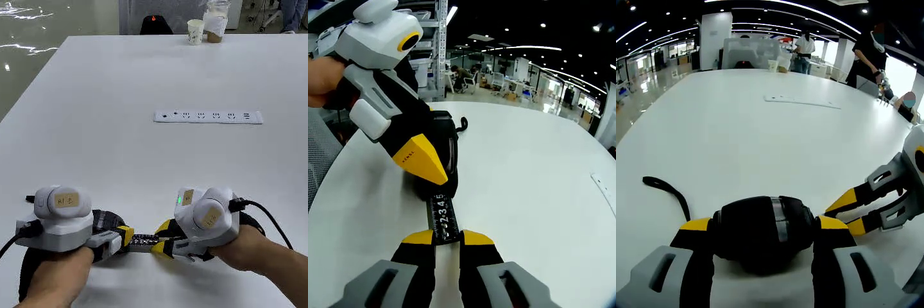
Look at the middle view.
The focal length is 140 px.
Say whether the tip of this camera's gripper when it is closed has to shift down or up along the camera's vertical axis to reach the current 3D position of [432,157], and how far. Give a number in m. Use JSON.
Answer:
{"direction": "up", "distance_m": 0.067}

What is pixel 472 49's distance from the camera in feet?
14.480

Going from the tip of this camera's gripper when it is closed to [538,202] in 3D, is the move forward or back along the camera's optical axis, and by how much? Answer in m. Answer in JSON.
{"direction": "forward", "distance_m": 0.038}

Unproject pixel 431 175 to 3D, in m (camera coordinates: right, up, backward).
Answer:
(-0.027, -0.019, -0.114)

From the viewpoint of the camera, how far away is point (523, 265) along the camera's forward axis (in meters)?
0.092

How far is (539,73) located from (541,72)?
0.325 feet

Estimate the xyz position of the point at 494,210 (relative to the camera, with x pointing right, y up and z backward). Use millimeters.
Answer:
(39, -65, -146)

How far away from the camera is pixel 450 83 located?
10.134ft

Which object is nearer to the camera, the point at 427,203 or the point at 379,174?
the point at 427,203

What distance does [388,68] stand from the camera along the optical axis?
0.330ft

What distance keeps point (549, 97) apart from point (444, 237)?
5.949 m

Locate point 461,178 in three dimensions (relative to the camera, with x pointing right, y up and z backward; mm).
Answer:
(0, -33, -183)

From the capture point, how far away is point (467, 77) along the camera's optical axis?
3.274 meters

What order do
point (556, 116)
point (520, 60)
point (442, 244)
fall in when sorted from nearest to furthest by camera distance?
1. point (442, 244)
2. point (556, 116)
3. point (520, 60)

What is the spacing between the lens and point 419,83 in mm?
918

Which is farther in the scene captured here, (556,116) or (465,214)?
(556,116)

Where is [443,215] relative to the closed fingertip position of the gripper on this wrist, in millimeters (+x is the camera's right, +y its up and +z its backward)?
(-8, 12, 1)

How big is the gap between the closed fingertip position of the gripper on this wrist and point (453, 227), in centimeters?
1.3

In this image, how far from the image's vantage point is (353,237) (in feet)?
0.291

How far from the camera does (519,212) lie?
14.5cm

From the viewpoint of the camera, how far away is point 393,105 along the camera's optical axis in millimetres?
94

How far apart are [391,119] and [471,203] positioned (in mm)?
122

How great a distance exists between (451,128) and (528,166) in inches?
6.45

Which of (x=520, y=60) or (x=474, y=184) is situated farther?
(x=520, y=60)

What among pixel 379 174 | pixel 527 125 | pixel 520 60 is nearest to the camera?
pixel 379 174

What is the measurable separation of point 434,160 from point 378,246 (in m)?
0.104

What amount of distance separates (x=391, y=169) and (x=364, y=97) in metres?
0.132
